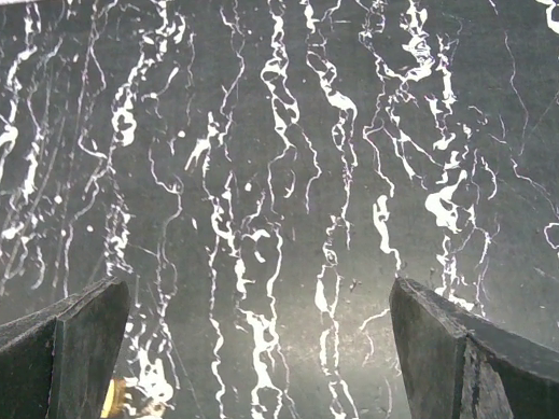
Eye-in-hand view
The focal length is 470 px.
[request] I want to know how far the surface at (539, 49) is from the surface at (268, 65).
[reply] around 10.2 inches
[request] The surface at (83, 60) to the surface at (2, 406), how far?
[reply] around 19.8 inches
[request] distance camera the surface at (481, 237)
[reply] around 15.4 inches
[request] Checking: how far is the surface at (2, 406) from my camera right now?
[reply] around 3.2 inches
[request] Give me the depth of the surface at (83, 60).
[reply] around 20.2 inches
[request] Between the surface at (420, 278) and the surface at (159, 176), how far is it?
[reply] around 10.1 inches
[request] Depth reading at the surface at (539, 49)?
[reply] around 17.6 inches
